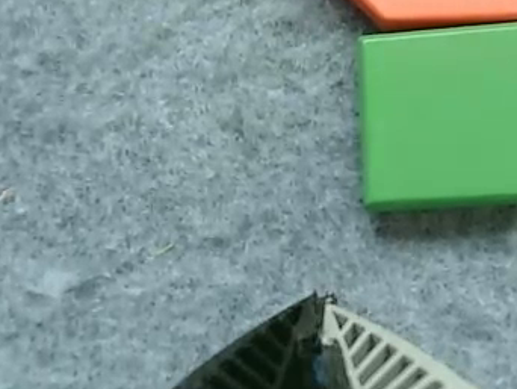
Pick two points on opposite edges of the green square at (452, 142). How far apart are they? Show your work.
Real size ~ 3.4 cm
Edge pixels: (447, 29), (456, 205)
Apparent size = sqrt((456 - 447)**2 + (205 - 29)**2) = 176 px
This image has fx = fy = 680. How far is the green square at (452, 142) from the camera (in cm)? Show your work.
Distance from the camera = focal length * real size / apparent size = 680 * 3.4 / 176 = 13.1 cm
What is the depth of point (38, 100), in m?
0.155
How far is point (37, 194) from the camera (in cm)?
15.2
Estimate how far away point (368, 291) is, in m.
0.138
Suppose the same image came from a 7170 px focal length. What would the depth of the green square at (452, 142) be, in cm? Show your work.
Distance from the camera = focal length * real size / apparent size = 7170 * 3.4 / 176 = 138.5 cm
